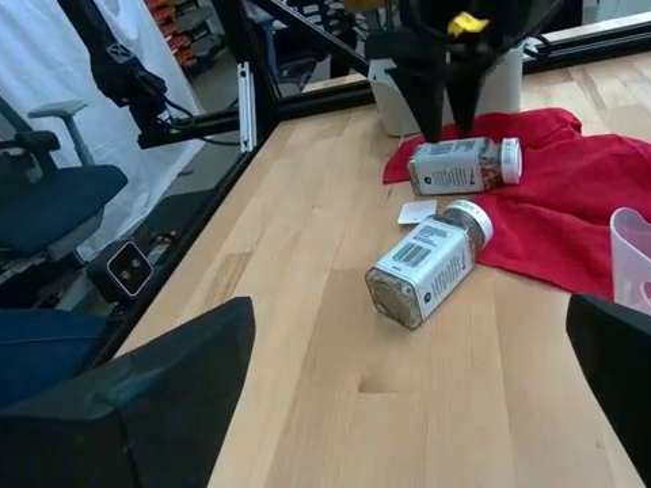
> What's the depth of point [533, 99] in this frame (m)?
0.563
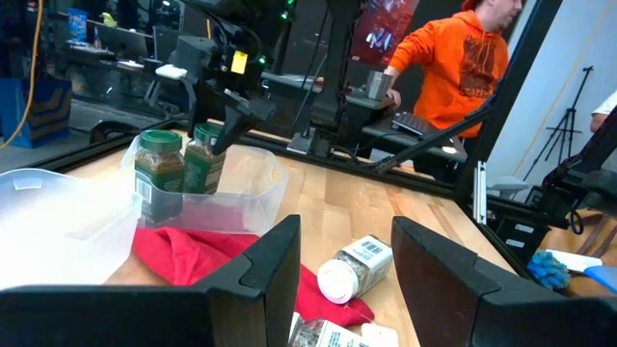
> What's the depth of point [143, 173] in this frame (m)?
0.356
